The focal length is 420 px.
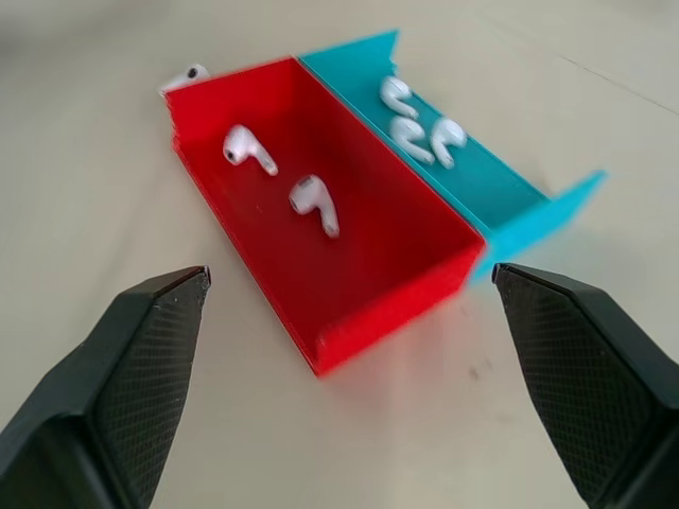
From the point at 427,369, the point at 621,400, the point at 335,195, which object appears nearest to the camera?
the point at 621,400

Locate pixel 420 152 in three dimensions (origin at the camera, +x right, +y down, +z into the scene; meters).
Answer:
(0.059, -0.068, 0.281)

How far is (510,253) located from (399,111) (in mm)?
151

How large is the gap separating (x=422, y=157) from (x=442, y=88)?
10.1 cm

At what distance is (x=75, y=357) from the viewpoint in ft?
0.203

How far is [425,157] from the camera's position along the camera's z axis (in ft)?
0.915

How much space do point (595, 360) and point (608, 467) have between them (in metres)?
0.016

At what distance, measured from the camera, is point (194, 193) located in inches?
10.43

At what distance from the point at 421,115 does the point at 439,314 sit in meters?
0.175

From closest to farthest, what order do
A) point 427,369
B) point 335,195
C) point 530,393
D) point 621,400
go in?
point 621,400
point 530,393
point 427,369
point 335,195

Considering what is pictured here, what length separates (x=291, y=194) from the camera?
0.257 meters

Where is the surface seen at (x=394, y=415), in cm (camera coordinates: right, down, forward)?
(2.7, 7.0, 18.1)

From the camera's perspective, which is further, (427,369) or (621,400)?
(427,369)

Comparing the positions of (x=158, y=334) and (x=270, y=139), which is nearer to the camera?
(x=158, y=334)

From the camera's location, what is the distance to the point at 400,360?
196mm

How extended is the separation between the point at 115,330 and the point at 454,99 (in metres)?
0.328

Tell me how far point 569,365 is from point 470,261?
0.413 feet

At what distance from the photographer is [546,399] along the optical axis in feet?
0.266

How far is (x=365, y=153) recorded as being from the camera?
253mm

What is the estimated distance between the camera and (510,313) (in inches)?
3.85

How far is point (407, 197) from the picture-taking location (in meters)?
0.231

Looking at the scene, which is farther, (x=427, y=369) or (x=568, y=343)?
(x=427, y=369)

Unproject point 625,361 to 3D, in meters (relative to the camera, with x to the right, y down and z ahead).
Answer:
(0.044, 0.016, 0.061)
